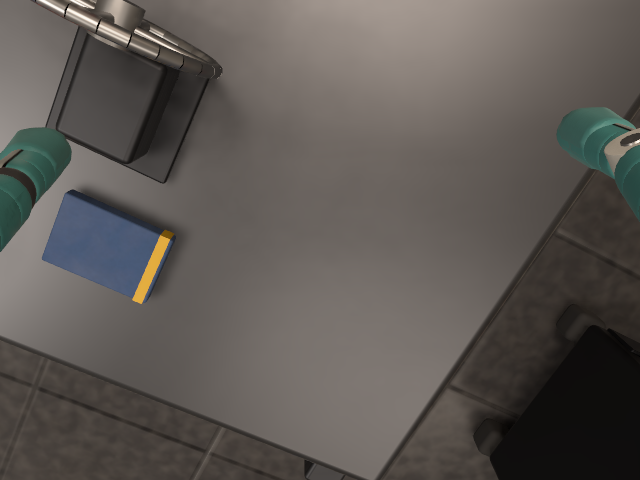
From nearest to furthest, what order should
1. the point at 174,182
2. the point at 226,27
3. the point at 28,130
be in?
the point at 28,130 → the point at 226,27 → the point at 174,182

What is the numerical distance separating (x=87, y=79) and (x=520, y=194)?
0.485 m

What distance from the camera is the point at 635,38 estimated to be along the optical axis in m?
0.548

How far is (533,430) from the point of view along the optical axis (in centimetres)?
150.9

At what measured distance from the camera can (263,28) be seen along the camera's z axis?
0.535 meters

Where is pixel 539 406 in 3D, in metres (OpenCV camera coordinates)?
(0.662, 0.502, 1.530)

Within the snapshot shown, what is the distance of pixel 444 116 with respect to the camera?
570 millimetres

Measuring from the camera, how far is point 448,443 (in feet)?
5.770

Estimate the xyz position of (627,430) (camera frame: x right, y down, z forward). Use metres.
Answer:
(0.742, 0.460, 1.224)

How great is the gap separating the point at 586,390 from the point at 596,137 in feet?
4.868

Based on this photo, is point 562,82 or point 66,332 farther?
point 66,332

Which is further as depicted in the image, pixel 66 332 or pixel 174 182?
pixel 66 332

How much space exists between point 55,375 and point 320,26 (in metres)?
1.535

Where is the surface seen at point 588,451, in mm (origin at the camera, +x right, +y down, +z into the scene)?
(688, 542, 1300)

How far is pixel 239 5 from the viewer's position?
1.731ft

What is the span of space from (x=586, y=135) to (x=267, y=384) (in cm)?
60.4

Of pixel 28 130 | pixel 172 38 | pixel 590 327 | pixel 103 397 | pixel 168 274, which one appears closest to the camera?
pixel 28 130

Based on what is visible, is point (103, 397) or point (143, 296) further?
point (103, 397)

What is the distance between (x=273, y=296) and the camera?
2.100 ft

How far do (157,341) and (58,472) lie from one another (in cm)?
146.9

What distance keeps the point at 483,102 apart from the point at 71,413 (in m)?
1.668

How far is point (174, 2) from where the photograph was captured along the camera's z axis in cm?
52.5

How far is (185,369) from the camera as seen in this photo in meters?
0.673
